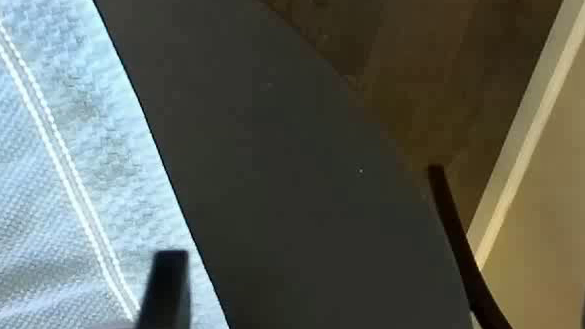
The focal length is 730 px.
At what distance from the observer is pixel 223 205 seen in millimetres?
491

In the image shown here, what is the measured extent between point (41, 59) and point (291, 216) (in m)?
0.19

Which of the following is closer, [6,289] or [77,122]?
[77,122]

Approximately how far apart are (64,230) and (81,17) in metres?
0.14

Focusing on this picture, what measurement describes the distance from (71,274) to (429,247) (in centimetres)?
25.2

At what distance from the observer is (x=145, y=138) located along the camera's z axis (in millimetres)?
463

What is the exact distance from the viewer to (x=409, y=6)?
1.21 metres

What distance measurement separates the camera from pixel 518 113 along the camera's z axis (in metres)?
1.31

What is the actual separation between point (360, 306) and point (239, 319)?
0.295 feet

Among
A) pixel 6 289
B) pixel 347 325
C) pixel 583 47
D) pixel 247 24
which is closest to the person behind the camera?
pixel 247 24

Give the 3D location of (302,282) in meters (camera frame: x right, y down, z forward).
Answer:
(0.007, 0.085, 0.526)

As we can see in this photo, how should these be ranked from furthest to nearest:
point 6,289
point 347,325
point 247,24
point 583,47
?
point 583,47 → point 347,325 → point 6,289 → point 247,24

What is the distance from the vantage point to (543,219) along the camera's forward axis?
1231 millimetres

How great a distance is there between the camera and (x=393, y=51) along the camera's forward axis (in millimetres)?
1235

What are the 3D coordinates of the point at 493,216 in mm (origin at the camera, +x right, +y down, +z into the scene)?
(367, 97, 1363)

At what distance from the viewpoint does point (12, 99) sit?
17.43 inches

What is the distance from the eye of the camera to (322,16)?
1.19 metres

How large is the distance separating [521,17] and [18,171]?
3.209 ft

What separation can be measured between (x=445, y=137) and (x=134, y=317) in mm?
893

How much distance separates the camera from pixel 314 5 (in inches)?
46.64

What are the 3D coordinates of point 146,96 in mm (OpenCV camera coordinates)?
(-91, -42, 453)

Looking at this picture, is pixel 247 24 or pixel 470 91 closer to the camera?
pixel 247 24
